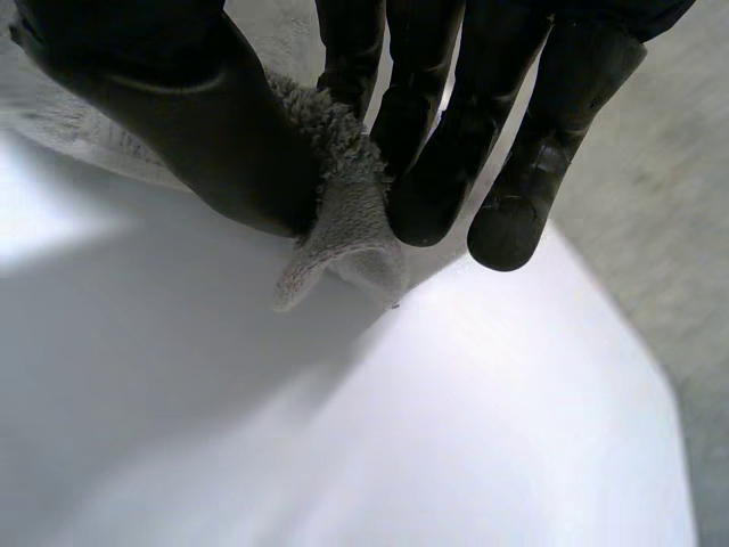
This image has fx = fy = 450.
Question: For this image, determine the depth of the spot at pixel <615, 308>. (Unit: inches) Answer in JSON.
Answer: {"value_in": 21}

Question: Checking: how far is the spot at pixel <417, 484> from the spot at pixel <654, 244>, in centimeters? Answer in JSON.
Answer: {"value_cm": 39}

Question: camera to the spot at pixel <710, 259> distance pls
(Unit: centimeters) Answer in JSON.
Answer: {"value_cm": 48}

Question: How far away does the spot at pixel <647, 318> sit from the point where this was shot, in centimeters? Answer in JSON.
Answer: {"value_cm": 52}

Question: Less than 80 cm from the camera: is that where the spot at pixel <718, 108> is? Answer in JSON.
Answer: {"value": true}

